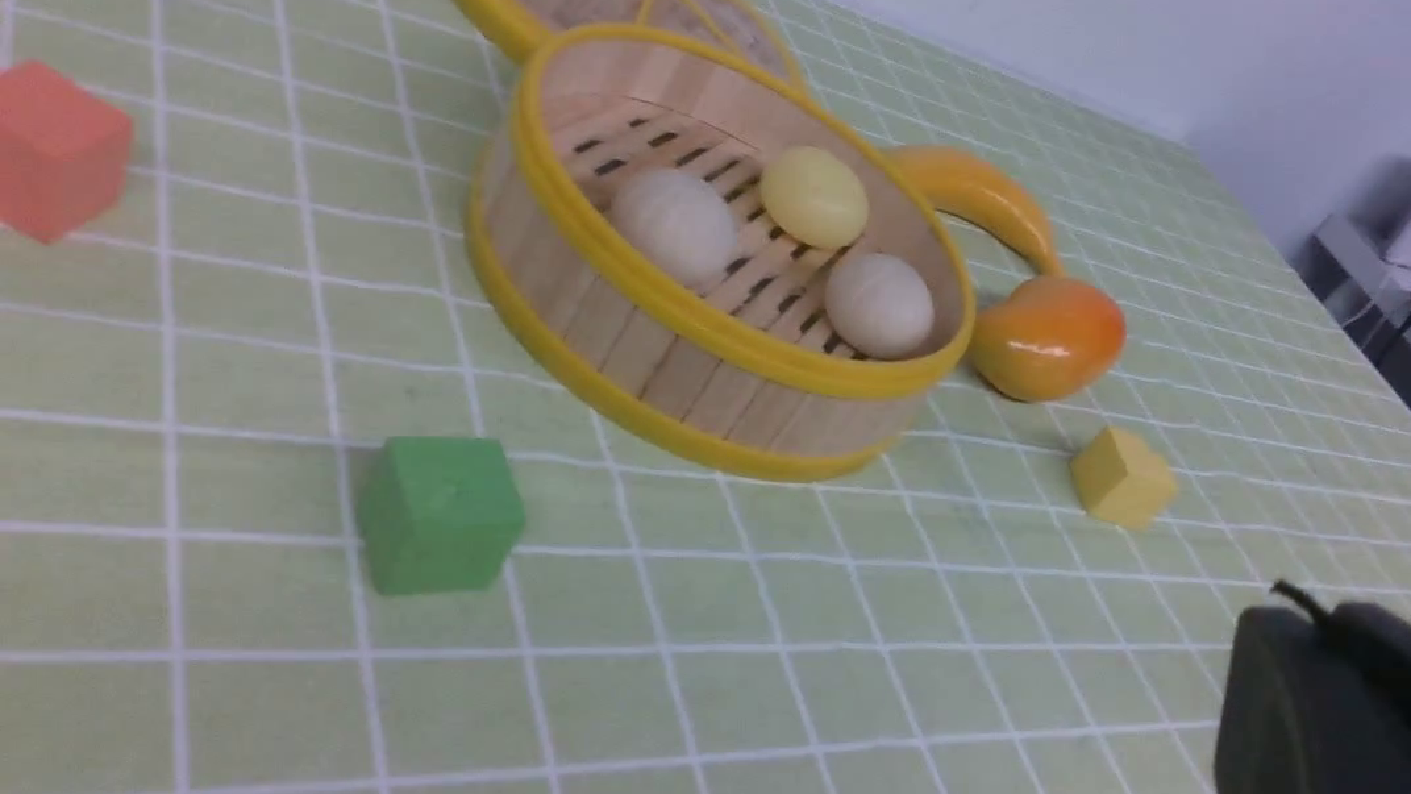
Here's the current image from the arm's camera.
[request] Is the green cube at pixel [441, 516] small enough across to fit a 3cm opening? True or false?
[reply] False.
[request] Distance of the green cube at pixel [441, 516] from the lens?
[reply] 35.0cm.
